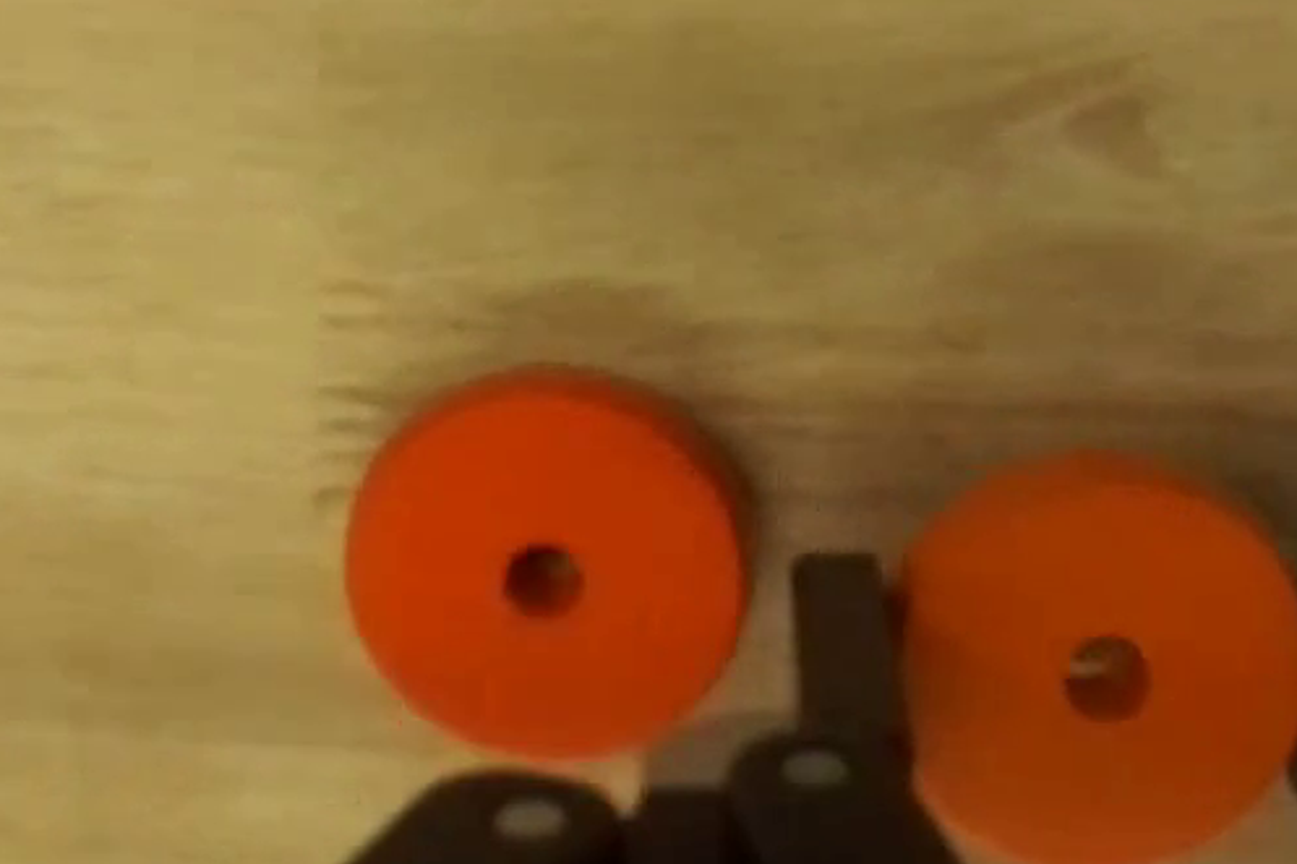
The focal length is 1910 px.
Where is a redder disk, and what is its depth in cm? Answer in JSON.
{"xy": [606, 635], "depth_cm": 17.1}
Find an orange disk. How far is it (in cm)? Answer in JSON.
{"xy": [1089, 763], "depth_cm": 16.1}
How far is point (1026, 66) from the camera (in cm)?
16.5
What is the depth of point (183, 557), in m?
0.180
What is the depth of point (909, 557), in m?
0.163
